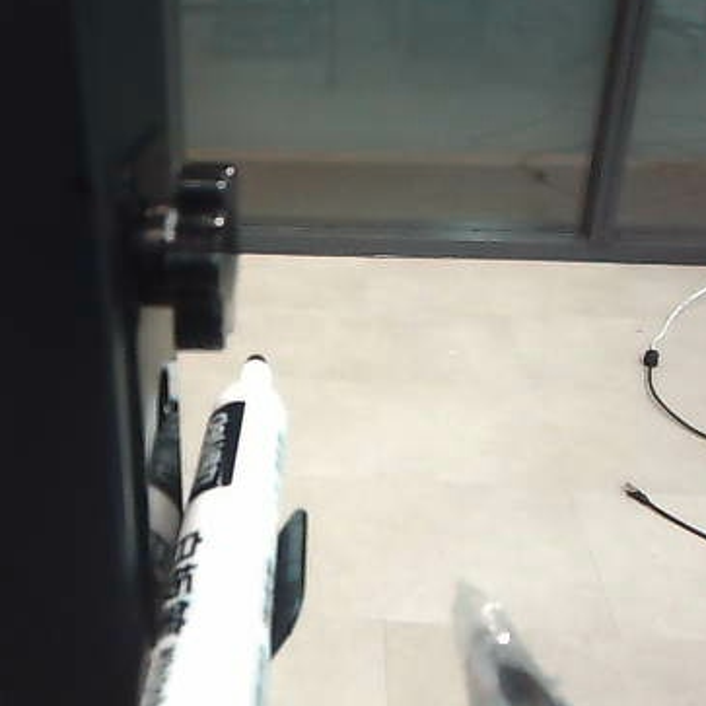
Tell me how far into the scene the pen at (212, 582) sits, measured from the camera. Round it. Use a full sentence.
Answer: From the viewpoint of this photo, the pen at (212, 582) is 0.12 m away.
